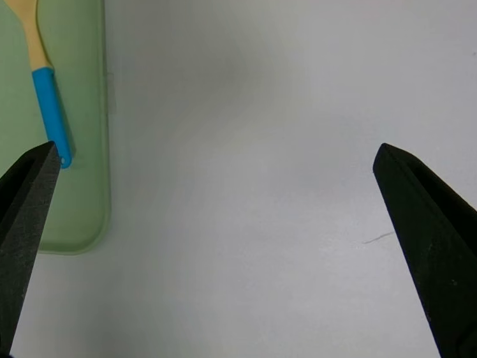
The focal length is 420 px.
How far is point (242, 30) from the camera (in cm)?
29.4
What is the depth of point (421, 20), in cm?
27.1
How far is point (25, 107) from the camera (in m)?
0.330
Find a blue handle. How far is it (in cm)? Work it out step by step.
Position in the image: (41, 74)
Opposite edges: (41, 67), (63, 168)
Size in the image = sqrt((63 - 41)^2 + (168 - 67)^2) = 103 px
Actual size ≈ 7.7 cm
Depth = focal length * actual size / size in the image = 420 * 7.7 / 103 = 31.4 cm
